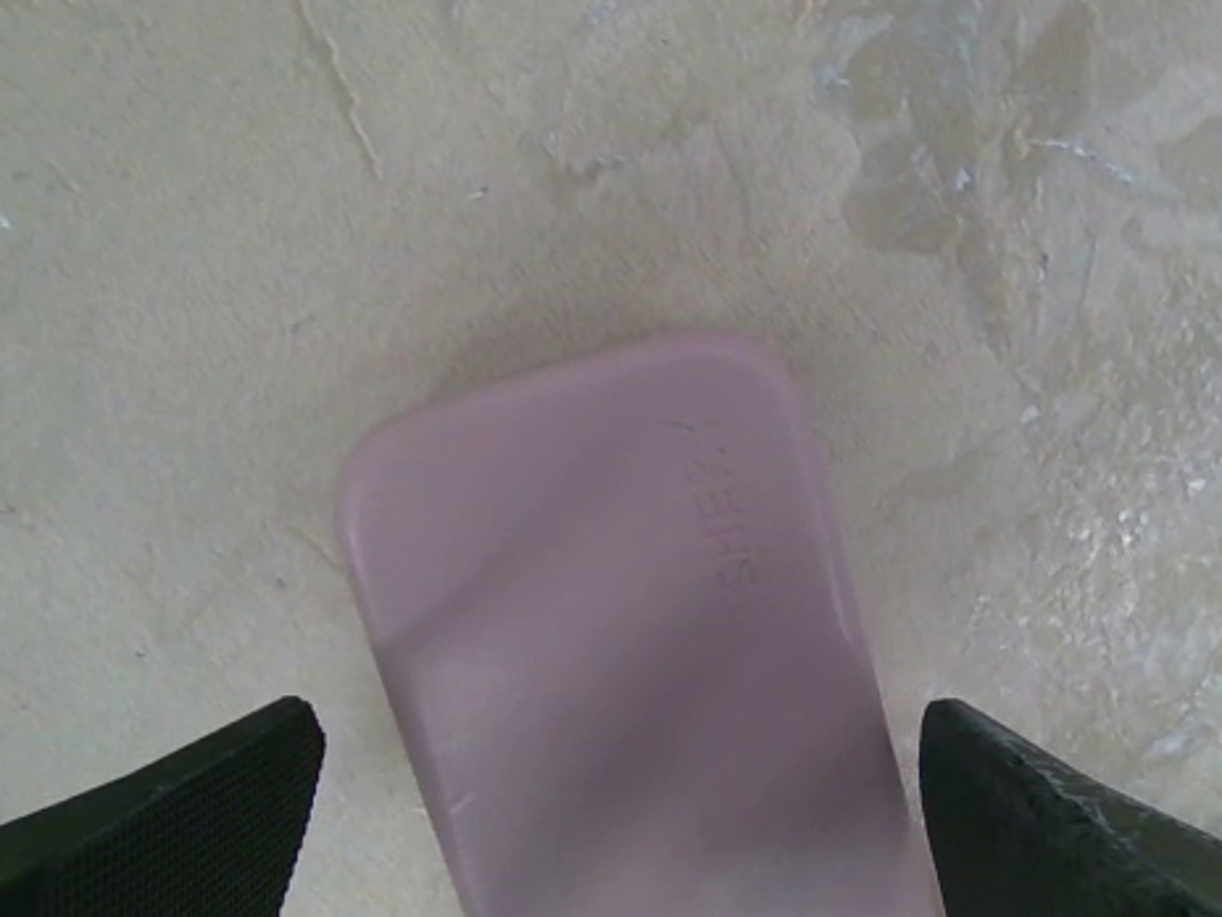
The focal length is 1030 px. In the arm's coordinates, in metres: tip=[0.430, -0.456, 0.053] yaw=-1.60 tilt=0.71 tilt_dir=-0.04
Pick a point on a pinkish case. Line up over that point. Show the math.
Pinkish case: pixel (593, 549)
Where the gripper would land: (617, 724)
Offset right in the picture ≈ -0.004 m
Offset up in the picture ≈ 0.026 m
Picture right, in the arm's axes = (cos(yaw), sin(yaw)) = (cos(-1.60), sin(-1.60)) = (-0.029, -1.000)
Picture up, in the arm's axes = (-sin(yaw), cos(yaw)) = (1.000, -0.029)
Move = offset right · picture right + offset up · picture up = -0.004 · (-0.029, -1.000) + 0.026 · (1.000, -0.029) = (0.026, 0.003) m
Target = tip + move = (0.430, -0.456) + (0.026, 0.003) = (0.456, -0.453) m
Length of the move = √(0.026² + 0.003²) = 0.026 m
Lined up before the move (within 0.02 m)? 0.026 ≥ 0.02, so no
